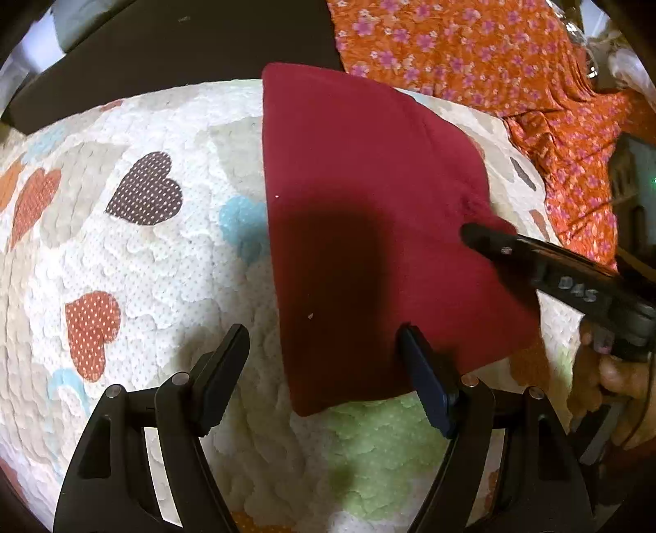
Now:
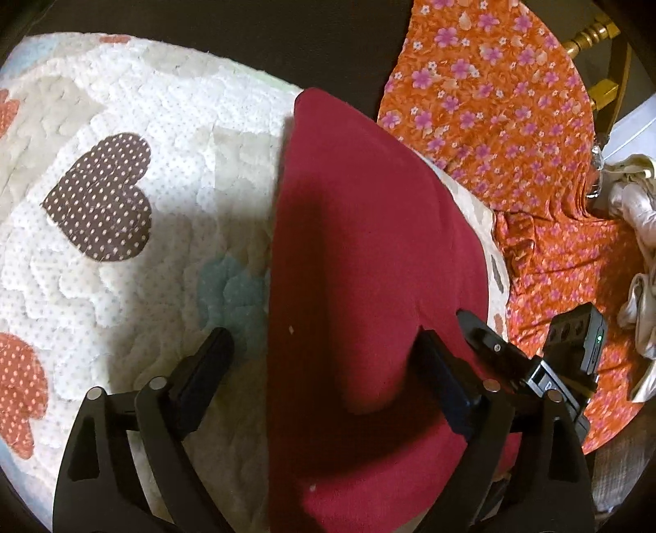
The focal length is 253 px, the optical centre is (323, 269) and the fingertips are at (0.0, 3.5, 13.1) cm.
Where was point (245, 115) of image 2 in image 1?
[228, 112]
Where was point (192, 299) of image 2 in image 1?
[217, 227]
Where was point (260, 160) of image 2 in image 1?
[247, 135]
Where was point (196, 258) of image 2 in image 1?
[215, 204]
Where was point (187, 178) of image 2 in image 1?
[199, 162]
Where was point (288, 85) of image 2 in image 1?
[258, 79]
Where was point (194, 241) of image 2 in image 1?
[212, 194]
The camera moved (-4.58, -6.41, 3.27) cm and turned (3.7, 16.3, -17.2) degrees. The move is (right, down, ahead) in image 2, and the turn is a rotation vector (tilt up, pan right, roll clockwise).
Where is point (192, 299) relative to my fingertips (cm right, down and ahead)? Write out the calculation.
Match in image 1: (217, 227)
Lens distortion: too large to triangulate
Depth ≈ 11.2 cm
Right of the camera ≈ -6.5 cm
Down from the camera ≈ 1.5 cm
From the fingertips = (right, down, depth) − fingertips = (-6.5, 1.5, 11.2) − (0.0, 3.5, 13.1) = (-6.5, -2.0, -1.9) cm
Is that point where the fingertips would close? no
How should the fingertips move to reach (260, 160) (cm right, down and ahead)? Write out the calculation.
Match in image 1: (247, 135)
Lens distortion: significant, but it mostly cancels in the depth
With the camera's turn undone = (247, 135) rotated by (-3.7, -16.3, 17.2) degrees = (212, 113)
Parallax in x = 212 − 260 = -48 px
Pixels from centre = 212 − 323 = -111 px
Depth = (focal length × move right − pixels from centre × move ahead) / parallax = (253 × (-4.58) − (-111) × 3.27) / (-48) = (-1158.74 − (-362.97)) / (-48) = -795.77 / (-48) = 16.6 cm
Right of the camera ≈ -4.5 cm
Down from the camera ≈ -7.8 cm
From the fingertips = (right, down, depth) − fingertips = (-4.5, -7.8, 16.6) − (0.0, 3.5, 13.1) = (-4.5, -11.3, 3.5) cm
Is that point where the fingertips would close? no
